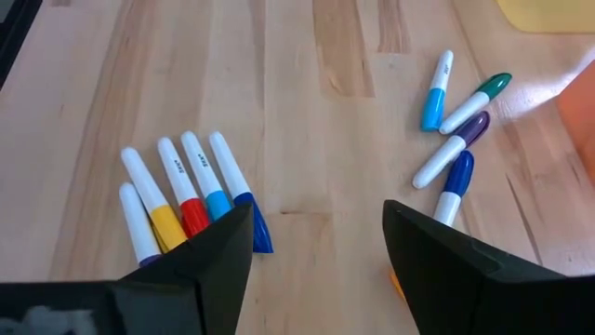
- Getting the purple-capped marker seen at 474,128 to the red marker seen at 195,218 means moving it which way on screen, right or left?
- Left
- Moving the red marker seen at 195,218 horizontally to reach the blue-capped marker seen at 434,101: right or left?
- Right
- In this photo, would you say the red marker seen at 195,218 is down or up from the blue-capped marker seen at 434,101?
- Down
